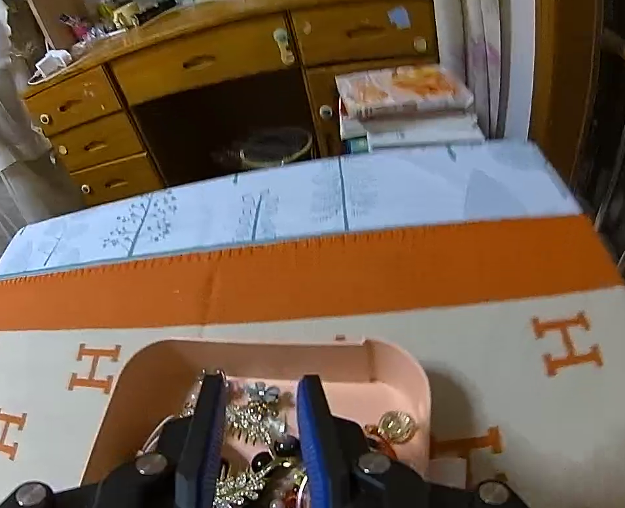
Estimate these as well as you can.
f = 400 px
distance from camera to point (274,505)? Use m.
About 0.179 metres.

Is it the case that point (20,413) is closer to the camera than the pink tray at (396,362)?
No.

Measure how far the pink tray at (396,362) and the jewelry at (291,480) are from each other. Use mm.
They're about 84 millimetres apart.

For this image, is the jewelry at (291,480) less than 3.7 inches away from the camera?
No.

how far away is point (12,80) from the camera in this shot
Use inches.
Maybe 37.7 inches.

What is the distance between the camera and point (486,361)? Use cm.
Estimated at 22.7 centimetres.

